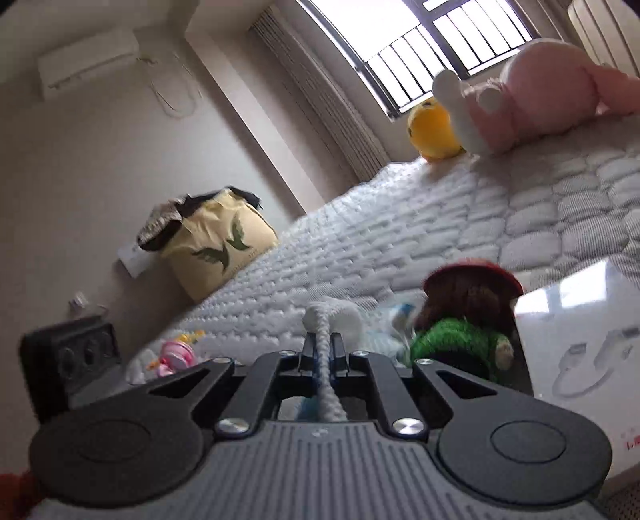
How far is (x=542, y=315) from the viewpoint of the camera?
0.133m

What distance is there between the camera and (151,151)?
1.486 metres

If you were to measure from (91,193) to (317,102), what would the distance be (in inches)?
70.39

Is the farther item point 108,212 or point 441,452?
point 108,212

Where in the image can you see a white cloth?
[320,332]

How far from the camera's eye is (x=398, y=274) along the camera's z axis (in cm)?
37.8

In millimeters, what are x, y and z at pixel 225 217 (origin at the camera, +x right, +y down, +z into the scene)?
(-427, -238, 1282)

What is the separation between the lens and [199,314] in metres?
1.036

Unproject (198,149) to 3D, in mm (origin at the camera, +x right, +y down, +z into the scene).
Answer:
(-780, -774, 1681)

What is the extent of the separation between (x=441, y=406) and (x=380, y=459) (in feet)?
0.081

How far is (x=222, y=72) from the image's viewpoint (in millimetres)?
1769

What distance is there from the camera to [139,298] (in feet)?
4.447

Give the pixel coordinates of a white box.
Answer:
[580, 340]

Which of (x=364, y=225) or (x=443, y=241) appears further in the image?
(x=364, y=225)

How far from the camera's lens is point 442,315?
7.09 inches

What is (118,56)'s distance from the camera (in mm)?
1239

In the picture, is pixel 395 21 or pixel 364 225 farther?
pixel 395 21

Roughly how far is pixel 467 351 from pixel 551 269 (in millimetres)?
134

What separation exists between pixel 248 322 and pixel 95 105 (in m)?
1.813
